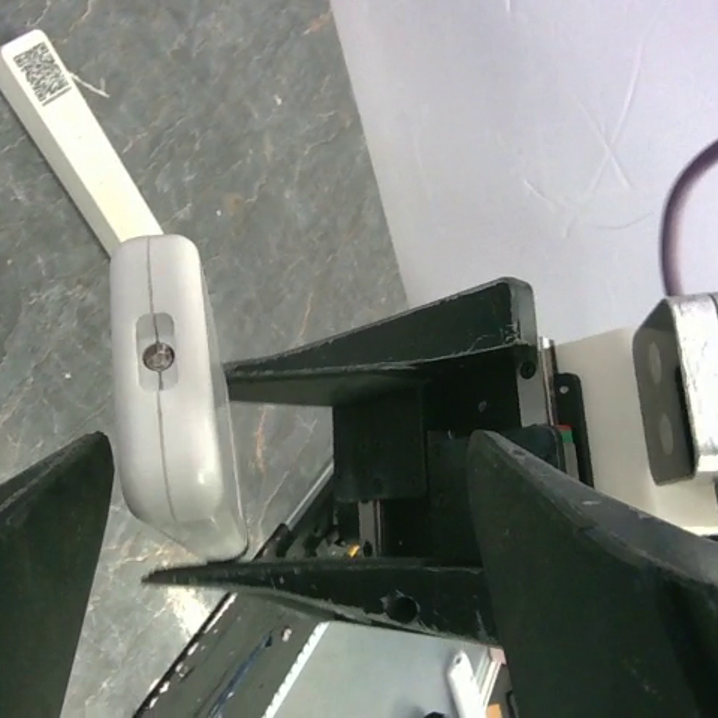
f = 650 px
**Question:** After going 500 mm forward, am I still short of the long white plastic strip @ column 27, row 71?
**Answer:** no

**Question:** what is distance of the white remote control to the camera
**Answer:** 125 mm

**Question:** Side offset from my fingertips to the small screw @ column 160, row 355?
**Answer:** left: 25 mm

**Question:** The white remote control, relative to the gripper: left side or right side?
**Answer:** left

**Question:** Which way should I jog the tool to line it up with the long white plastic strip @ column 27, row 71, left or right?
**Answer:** left

